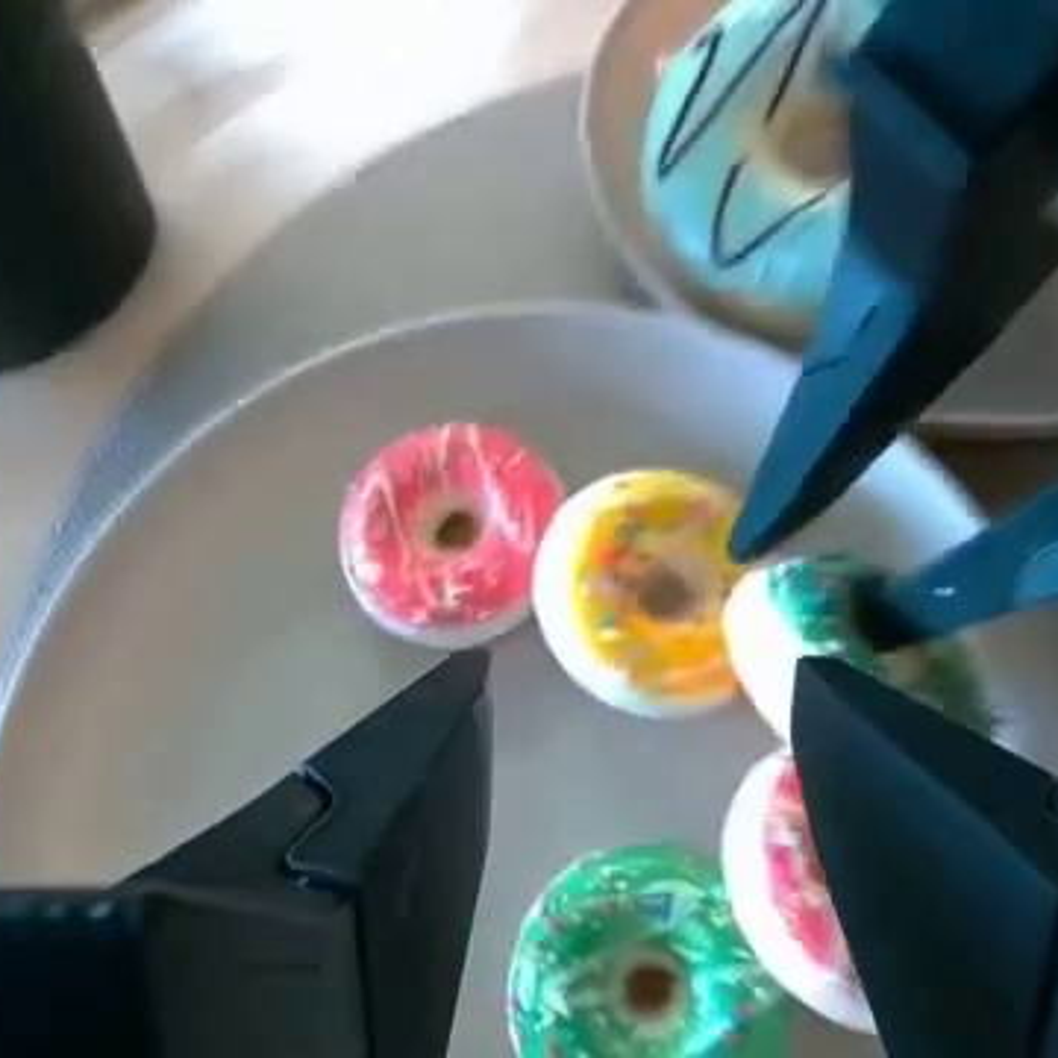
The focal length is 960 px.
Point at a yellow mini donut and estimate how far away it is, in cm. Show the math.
Location: (636, 571)
Edge pixels: (639, 471), (639, 712)
Size in the image = 712 − 471 = 241 px
Real size ≈ 4.8 cm
Depth = focal length × real size / size in the image = 960 × 4.8 / 241 = 19.1 cm
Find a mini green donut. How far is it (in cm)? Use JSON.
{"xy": [642, 983], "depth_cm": 17.0}
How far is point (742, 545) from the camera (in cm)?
17.0
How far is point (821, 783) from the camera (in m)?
0.096
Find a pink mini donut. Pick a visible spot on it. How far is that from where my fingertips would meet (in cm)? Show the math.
Where the fingertips would meet: pixel (662, 703), depth ≈ 11.0 cm
Pink mini donut: pixel (454, 498), depth ≈ 21.1 cm
Ahead = object depth − fingertip depth = 21.1 − 11.0 = 10.1 cm
Right of the fingertips ≈ -3.7 cm
Down from the fingertips ≈ -2.8 cm
Straight-line distance = √(ahead² + right² + down²) = √(10.1² + (-3.7)² + (-2.8)²) = 11.1 cm
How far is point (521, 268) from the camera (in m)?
0.259
